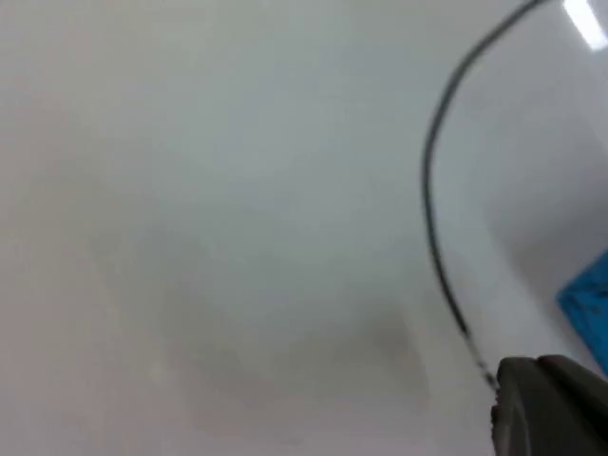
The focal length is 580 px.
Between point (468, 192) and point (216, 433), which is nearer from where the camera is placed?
point (216, 433)

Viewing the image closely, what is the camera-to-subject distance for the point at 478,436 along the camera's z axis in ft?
0.542

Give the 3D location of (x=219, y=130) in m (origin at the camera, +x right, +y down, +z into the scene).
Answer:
(-0.025, -0.030, 0.164)

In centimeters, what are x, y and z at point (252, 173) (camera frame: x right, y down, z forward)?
(-1.6, -1.8, 16.4)

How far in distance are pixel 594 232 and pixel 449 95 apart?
6.2 centimetres

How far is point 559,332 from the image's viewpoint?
0.176 metres

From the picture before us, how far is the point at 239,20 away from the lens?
171mm

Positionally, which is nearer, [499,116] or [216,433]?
[216,433]

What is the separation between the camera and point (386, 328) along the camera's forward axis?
0.165 m

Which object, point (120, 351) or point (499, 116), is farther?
point (499, 116)

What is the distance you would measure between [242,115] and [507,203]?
0.277 feet

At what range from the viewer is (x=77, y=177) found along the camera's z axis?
0.507 feet

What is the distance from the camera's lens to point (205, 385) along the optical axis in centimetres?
15.2

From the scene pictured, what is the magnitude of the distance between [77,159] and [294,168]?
5.8cm

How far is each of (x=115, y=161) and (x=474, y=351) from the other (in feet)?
0.373

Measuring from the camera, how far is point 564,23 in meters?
0.194

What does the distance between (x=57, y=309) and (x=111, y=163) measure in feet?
0.132

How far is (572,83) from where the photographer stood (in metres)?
0.191

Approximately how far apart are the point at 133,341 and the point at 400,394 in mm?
73

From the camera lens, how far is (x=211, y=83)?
0.544 ft

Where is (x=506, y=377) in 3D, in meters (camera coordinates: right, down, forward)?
(0.038, 0.027, 0.113)
